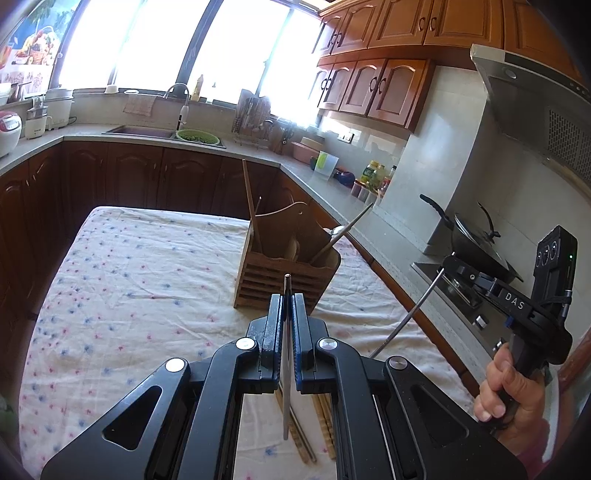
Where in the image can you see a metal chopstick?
(286, 354)

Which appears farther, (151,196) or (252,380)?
(151,196)

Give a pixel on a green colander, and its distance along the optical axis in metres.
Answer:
(197, 137), 1.255 metres

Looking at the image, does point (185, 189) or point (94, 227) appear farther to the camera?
point (185, 189)

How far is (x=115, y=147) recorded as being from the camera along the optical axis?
0.924 metres

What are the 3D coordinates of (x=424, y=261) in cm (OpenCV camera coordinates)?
(52.0, 7.0, 73.0)

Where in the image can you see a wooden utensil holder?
[286,264]

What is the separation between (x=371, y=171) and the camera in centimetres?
130.3

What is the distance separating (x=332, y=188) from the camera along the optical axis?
1.211 meters

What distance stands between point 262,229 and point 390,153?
1238 millimetres

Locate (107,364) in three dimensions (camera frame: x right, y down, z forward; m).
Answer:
(-0.222, 0.154, 0.189)

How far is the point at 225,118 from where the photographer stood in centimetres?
153.3

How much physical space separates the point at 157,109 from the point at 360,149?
1535mm

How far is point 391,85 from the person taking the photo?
2.948 feet

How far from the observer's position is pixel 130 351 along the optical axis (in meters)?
0.223

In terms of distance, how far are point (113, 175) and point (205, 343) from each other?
1251mm

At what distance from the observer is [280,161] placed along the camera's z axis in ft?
4.570

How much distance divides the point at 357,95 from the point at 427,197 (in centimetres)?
82.8

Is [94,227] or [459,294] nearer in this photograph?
[94,227]

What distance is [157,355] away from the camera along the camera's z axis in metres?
0.239

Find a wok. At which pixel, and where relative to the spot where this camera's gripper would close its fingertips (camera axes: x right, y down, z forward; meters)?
[476,240], offset (0.579, -0.040, 0.375)

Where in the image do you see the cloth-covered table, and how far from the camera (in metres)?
(129, 280), 0.321 metres
